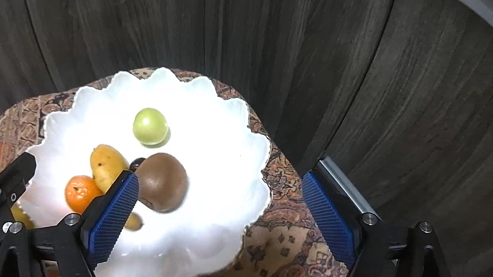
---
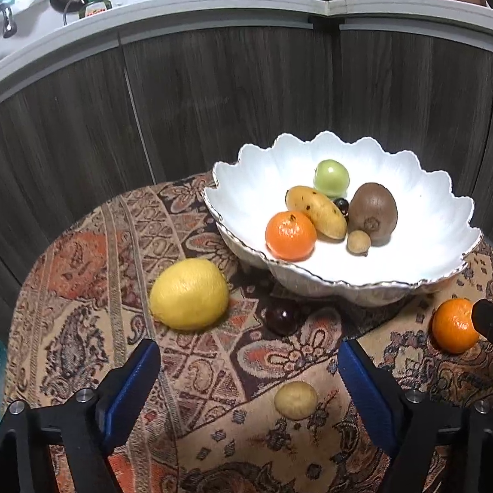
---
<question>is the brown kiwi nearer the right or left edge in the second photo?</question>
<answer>right</answer>
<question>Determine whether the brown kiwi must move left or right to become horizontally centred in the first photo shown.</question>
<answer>right</answer>
